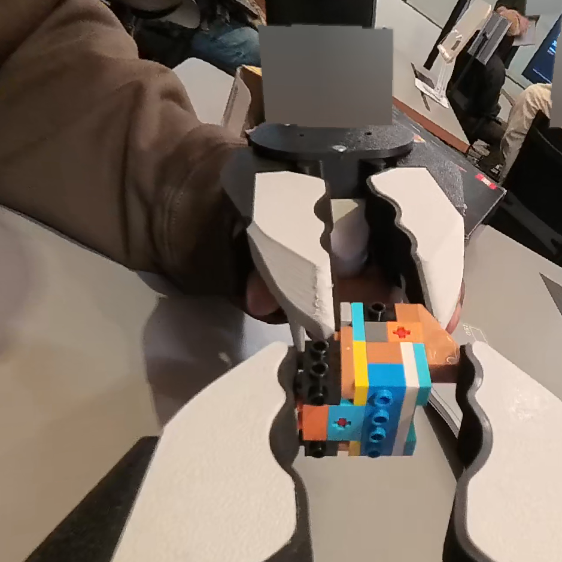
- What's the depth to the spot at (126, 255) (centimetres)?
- 34.0 centimetres
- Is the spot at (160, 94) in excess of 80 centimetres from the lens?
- no
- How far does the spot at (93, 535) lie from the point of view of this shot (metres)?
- 0.073 metres
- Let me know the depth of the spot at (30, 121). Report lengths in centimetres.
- 32.7 centimetres
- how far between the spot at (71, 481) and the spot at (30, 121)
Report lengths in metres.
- 0.208 metres
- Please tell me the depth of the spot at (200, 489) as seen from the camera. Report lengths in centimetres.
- 7.9 centimetres
